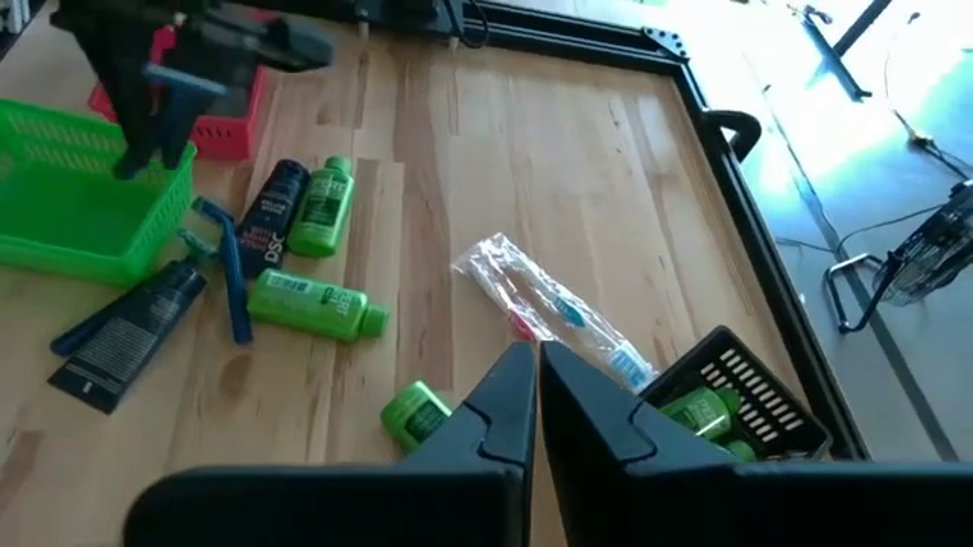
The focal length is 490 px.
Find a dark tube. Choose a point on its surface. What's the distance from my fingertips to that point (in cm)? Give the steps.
Where the fingertips would meet: at (544, 356), depth: about 10.9 cm
Dark tube: at (96, 374), depth: about 31.0 cm
Forward = object depth - fingertip depth = 31.0 - 10.9 = 20.1 cm
Right of the fingertips: about -26.6 cm
Down from the fingertips: about 4.7 cm
Total distance = sqrt(forward^2 + right^2 + down^2) = sqrt(20.1^2 + (-26.6)^2 + 4.7^2) = 33.7 cm
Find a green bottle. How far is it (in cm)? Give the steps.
Location: (298, 303)
Opposite edges: (252, 291), (385, 324)
Size in pixels = sqrt((385 - 252)^2 + (324 - 291)^2) = 137 px
Physical size: about 9.6 cm
Distance from the camera = focal length * physical size / size in pixels = 490 * 9.6 / 137 = 34.3 cm
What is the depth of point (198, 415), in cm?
31.7
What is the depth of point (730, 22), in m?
2.780
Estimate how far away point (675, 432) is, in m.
0.065
